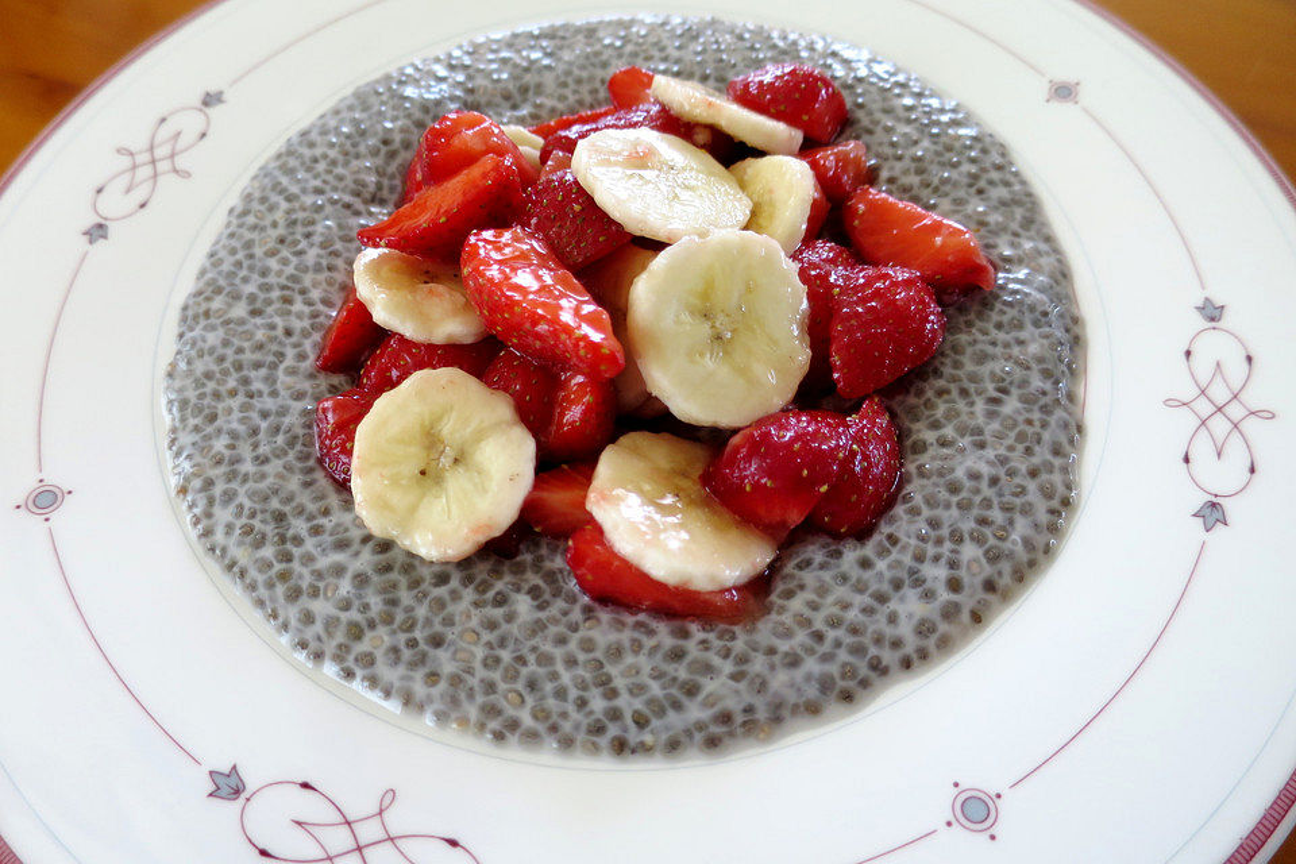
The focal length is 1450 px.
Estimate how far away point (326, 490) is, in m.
0.257
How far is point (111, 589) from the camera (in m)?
0.247
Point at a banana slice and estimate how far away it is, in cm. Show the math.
Position in the image: (720, 328)
Edges: (713, 234), (728, 427)
Span in pixels = sqrt((728 - 713)**2 + (427 - 234)**2) = 194 px
Real span ~ 3.3 cm
Depth = focal length * real span / span in pixels = 1450 * 3.3 / 194 = 24.7 cm
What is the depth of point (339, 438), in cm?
25.8
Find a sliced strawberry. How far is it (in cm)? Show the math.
Position in the image: (647, 589)
Edges: (567, 559), (758, 614)
Span in pixels = sqrt((758 - 567)**2 + (614 - 559)**2) = 199 px
Real span ~ 3.3 cm
Depth = focal length * real span / span in pixels = 1450 * 3.3 / 199 = 24.0 cm
